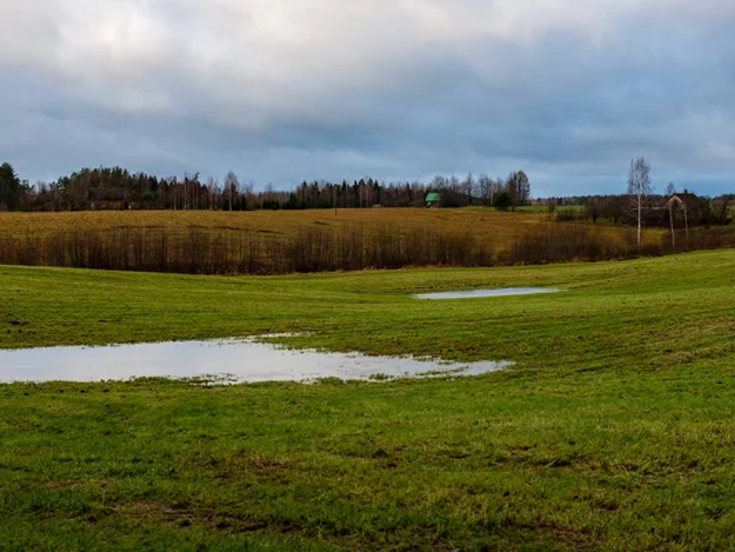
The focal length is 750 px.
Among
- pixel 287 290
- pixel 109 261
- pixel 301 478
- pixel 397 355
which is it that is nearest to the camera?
pixel 301 478

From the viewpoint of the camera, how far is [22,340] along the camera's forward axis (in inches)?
1057

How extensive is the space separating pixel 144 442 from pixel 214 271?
6115 cm

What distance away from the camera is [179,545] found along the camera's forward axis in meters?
7.18

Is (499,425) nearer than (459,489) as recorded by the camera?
No

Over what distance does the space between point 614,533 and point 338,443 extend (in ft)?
14.8

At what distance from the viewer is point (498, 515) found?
783 cm

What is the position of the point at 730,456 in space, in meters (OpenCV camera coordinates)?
(4.57, 2.27, 9.48)

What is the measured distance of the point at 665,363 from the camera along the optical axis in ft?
61.7

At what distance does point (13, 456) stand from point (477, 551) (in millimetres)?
6923

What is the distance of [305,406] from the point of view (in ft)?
46.8

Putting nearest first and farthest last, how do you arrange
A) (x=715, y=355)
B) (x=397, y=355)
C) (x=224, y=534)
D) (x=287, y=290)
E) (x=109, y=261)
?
(x=224, y=534), (x=715, y=355), (x=397, y=355), (x=287, y=290), (x=109, y=261)

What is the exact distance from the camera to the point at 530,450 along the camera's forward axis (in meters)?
10.1

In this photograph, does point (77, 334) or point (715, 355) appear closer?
point (715, 355)

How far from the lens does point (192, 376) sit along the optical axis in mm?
19634

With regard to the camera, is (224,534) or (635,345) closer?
(224,534)

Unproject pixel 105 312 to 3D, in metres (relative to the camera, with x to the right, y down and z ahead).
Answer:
(-11.58, 1.62, 32.97)

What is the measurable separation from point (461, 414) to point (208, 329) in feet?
62.6

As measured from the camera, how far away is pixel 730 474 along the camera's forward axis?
8.89m

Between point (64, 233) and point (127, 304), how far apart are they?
149 feet

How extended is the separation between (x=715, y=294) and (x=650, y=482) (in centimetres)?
2555

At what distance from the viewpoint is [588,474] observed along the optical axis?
915cm

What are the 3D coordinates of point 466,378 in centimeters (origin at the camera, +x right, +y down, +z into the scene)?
(238, 247, 1799)
